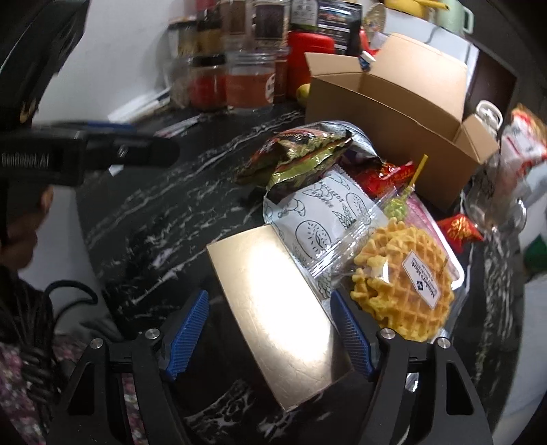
What's the depth to the spot at pixel x=105, y=311? Roughly is fine. Answer: 123 millimeters
Measure how far the spot at pixel x=183, y=335 and the spot at pixel x=105, y=311 are from each other. Roughly is fine. Answer: 111 millimeters
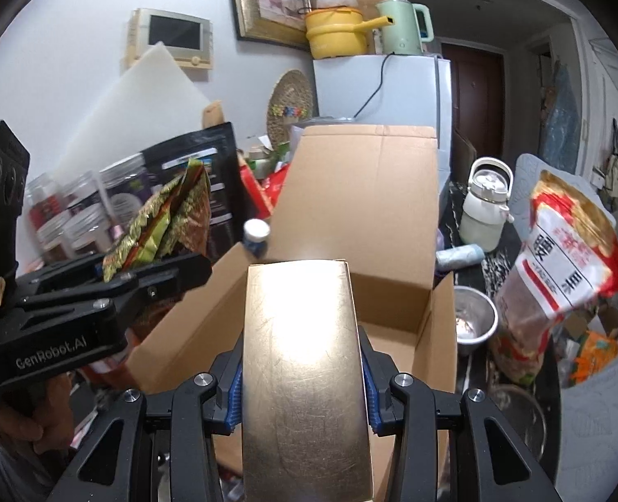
What's the depth to the spot at pixel x=214, y=111? Roughly is fine. Answer: 312 millimeters
Measure how far the spot at pixel x=214, y=111 and the spot at pixel x=336, y=336 are from each other. Roughly is fine. Answer: 357 millimeters
